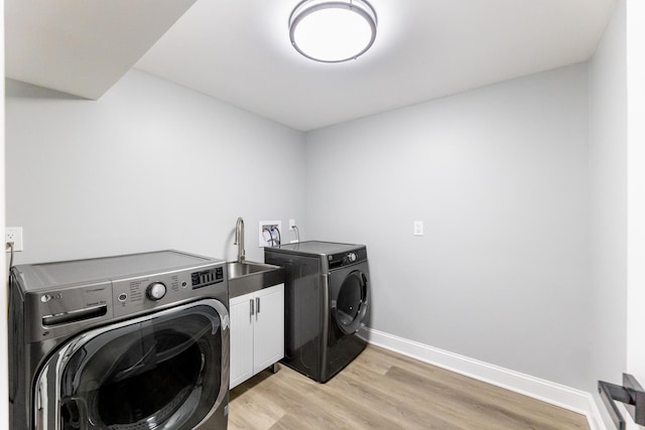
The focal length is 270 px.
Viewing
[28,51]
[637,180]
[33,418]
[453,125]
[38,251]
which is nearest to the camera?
[637,180]

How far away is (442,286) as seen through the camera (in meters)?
2.28

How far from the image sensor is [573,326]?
1777 millimetres

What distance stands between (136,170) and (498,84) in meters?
2.71

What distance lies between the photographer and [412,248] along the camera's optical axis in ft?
8.03

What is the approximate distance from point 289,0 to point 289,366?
2494 millimetres

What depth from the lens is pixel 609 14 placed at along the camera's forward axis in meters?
1.34

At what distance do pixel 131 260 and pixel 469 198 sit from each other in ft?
7.88

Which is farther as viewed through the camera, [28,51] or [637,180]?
[28,51]

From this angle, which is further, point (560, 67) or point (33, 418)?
point (560, 67)

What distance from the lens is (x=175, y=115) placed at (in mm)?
2043

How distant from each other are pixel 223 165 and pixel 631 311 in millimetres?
2414

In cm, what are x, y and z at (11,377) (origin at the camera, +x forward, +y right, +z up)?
(102, -118, -62)

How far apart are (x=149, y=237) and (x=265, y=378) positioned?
54.2 inches

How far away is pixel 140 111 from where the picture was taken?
187cm

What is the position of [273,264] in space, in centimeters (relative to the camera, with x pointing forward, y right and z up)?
(241, -44, -44)

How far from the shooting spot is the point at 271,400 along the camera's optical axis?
1.84 metres

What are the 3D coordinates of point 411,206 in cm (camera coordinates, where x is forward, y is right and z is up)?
(245, 81, 7)

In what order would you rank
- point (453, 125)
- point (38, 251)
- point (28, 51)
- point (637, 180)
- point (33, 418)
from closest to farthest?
point (637, 180) < point (33, 418) < point (28, 51) < point (38, 251) < point (453, 125)

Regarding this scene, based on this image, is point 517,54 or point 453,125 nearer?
point 517,54

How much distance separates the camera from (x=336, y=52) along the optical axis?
1447 mm

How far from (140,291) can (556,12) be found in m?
2.36

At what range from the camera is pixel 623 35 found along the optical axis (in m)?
1.17
